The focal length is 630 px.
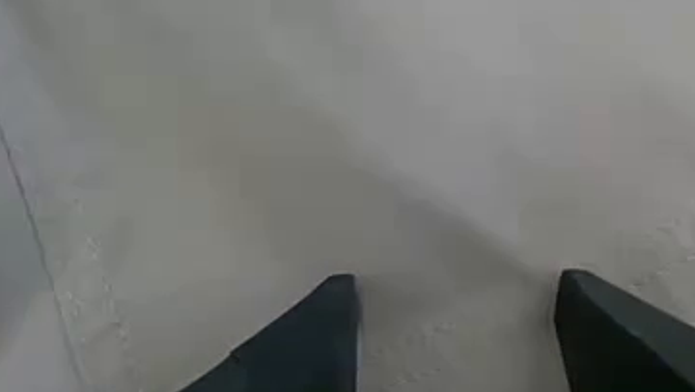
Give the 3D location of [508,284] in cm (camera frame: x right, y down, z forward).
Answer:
(3.0, 1.6, 11.3)

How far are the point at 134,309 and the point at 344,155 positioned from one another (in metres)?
0.047

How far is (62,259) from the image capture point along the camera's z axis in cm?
11.9

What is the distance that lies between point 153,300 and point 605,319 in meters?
0.077

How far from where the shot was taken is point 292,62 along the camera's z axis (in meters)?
0.122

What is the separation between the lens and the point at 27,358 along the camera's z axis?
117 mm

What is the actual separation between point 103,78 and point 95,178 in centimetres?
2.0

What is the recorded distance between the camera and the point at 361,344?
4.43 inches

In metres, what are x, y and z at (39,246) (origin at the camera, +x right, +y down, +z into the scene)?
(-0.057, 0.009, 0.121)

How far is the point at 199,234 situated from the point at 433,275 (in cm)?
4.4

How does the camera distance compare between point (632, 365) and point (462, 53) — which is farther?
point (462, 53)

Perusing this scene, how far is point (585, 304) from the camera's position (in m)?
0.088

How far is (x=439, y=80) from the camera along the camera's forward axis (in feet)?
0.391

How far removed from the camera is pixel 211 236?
0.389ft

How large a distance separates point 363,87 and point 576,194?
0.045 metres

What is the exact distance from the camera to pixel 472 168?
0.377 feet

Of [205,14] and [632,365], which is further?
[205,14]

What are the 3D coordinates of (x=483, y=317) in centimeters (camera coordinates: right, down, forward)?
(2.5, 2.2, 11.2)

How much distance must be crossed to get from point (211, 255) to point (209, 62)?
0.123ft

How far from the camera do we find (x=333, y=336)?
8.1 cm

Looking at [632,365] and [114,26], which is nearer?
[632,365]
